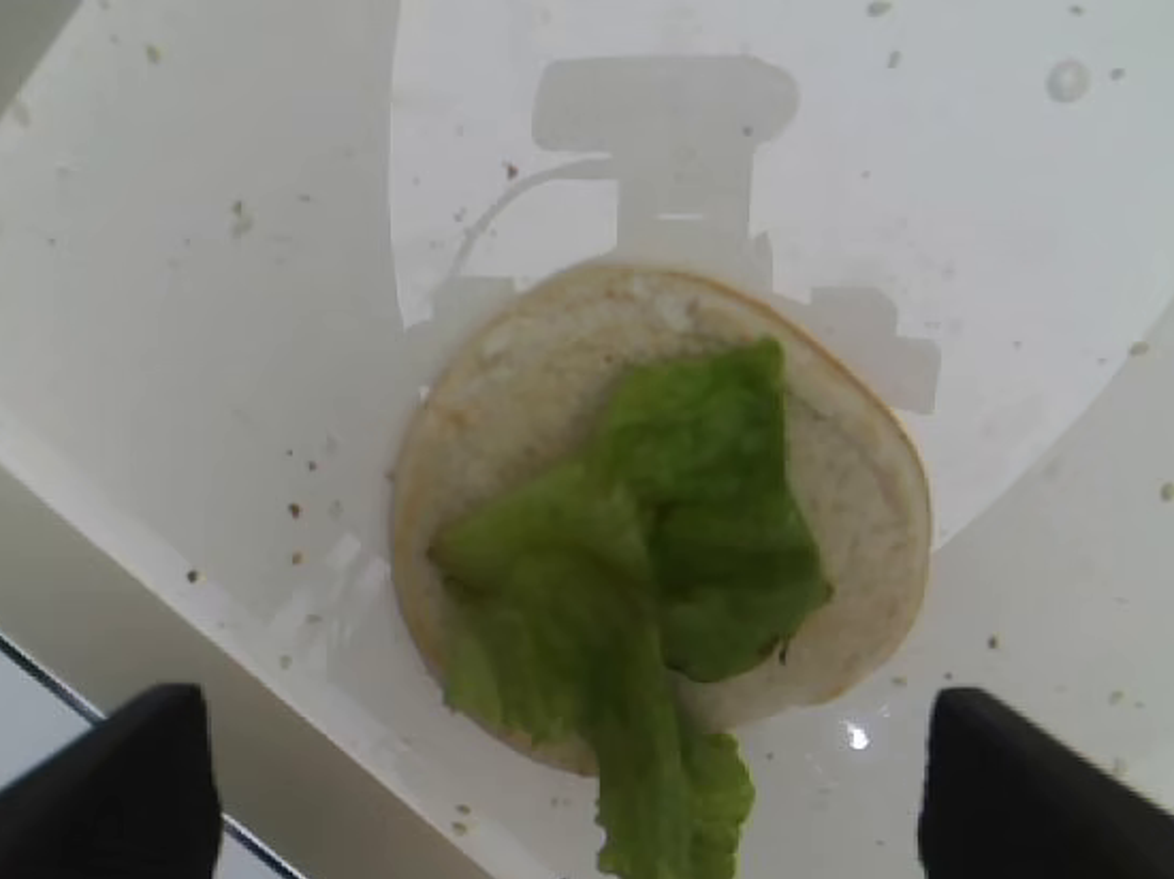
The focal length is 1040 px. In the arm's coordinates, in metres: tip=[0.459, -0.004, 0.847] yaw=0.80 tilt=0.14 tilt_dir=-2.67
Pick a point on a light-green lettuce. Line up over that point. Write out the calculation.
Light-green lettuce: at (628, 555)
Where the gripper would land: (603, 613)
Offset right in the image ≈ 0.003 m
Offset up in the image ≈ 0.010 m
Image right, in the arm's axes = (cos(yaw), sin(yaw)) = (cos(0.80), sin(0.80)) = (0.697, 0.717)
Image up, in the arm's axes = (-sin(yaw), cos(yaw)) = (-0.717, 0.697)
Move = offset right × image right + offset up × image up = 0.003 × (0.697, 0.717) + 0.010 × (-0.717, 0.697) = (-0.005, 0.009) m
New position = tip + move = (0.459, -0.004) + (-0.005, 0.009) = (0.454, 0.005) m
Length of the move = √((-0.005)² + 0.009²) = 0.010 m
Already lined up (within 0.02 m)? 0.010 < 0.02, so yes
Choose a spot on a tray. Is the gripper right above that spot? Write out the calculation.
Tray: at (184, 278)
Where the gripper would land: (603, 613)
Offset right in the image ≈ -0.076 m
Offset up in the image ≈ 0.044 m
Image right, in the arm's axes = (cos(yaw), sin(yaw)) = (cos(0.80), sin(0.80)) = (0.697, 0.717)
Image up, in the arm's axes = (-sin(yaw), cos(yaw)) = (-0.717, 0.697)
Move = offset right × image right + offset up × image up = -0.076 × (0.697, 0.717) + 0.044 × (-0.717, 0.697) = (-0.085, -0.024) m
New position = tip + move = (0.459, -0.004) + (-0.085, -0.024) = (0.374, -0.028) m
Length of the move = √((-0.085)² + (-0.024)²) = 0.088 m
Lined up (within 0.02 m)? 0.088 ≥ 0.02, so no
